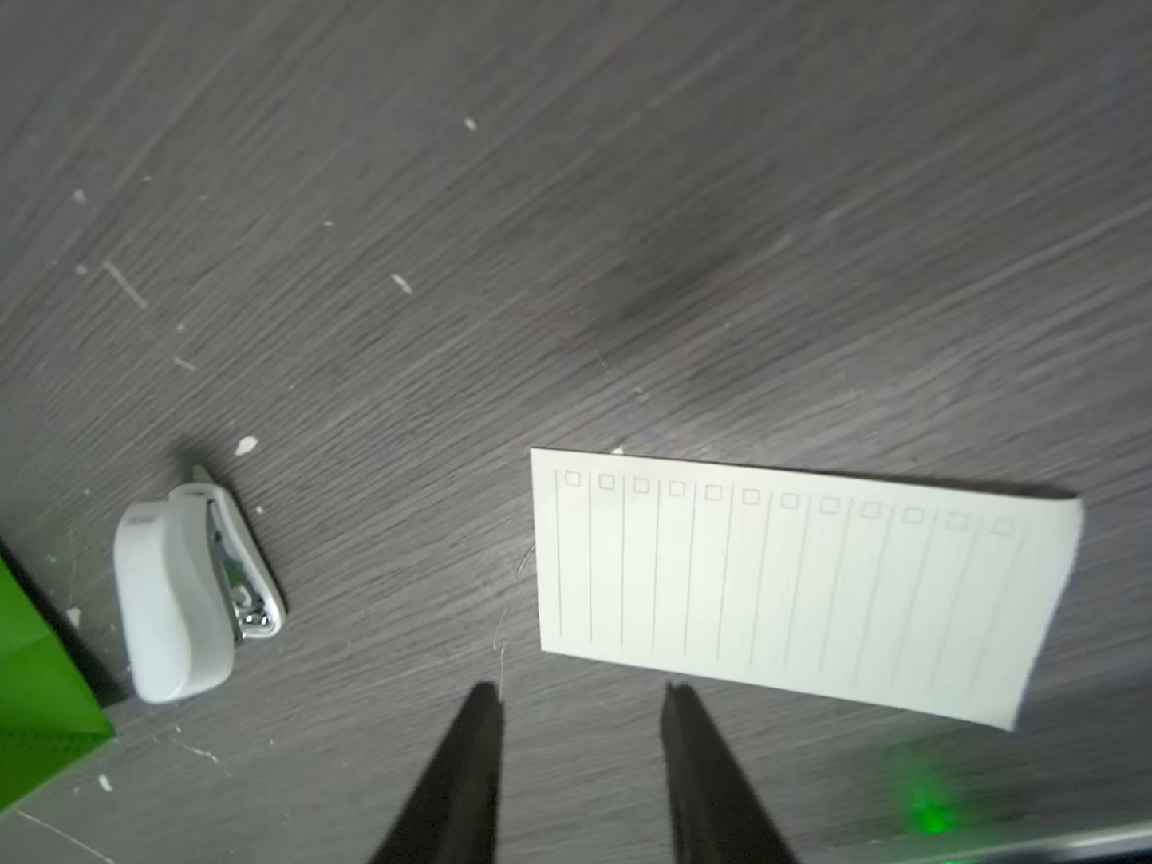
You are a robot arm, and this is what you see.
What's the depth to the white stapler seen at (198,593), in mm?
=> Around 167 mm.
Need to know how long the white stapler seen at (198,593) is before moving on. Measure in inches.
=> I'd put the white stapler seen at (198,593) at 2.3 in.
